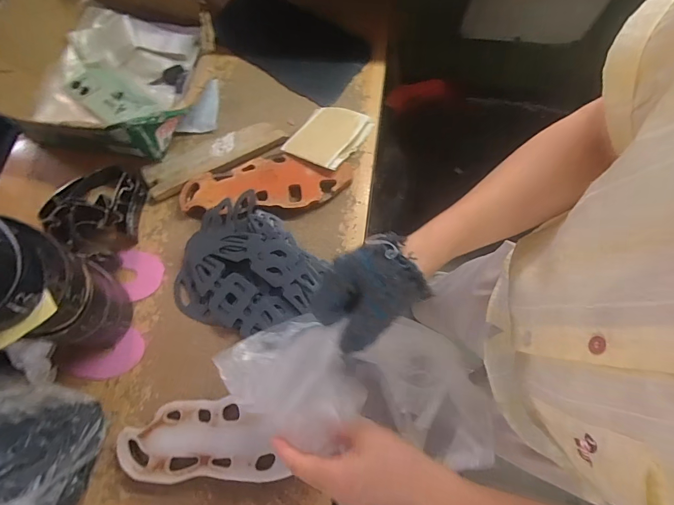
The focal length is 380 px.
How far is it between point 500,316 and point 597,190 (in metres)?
0.28

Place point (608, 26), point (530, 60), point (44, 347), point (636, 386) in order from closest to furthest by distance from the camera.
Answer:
point (636, 386), point (44, 347), point (608, 26), point (530, 60)

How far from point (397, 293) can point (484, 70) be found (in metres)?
1.33

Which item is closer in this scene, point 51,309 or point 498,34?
point 51,309

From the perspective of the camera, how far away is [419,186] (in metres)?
1.37

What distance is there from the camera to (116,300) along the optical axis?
0.52 meters

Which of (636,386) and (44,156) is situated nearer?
(636,386)

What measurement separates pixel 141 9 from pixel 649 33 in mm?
733

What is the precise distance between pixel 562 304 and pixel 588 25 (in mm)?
1285

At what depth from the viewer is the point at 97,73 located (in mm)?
642

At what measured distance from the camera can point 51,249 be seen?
42.0 centimetres

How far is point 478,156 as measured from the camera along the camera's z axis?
142.8 centimetres

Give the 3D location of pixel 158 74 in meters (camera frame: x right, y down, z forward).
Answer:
(-0.313, -0.312, 0.661)

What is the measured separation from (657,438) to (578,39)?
1390mm

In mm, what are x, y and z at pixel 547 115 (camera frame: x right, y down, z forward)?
(797, -519, 1425)

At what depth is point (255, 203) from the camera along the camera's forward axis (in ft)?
1.91

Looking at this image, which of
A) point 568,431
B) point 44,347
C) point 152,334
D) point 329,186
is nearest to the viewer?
point 568,431

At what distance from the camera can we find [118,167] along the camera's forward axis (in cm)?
59.0

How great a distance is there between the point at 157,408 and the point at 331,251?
32.6 cm

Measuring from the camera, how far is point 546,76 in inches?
51.81

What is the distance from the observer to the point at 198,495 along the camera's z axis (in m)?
0.48

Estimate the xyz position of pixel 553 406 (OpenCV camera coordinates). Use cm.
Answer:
(15.8, 11.2, 27.5)
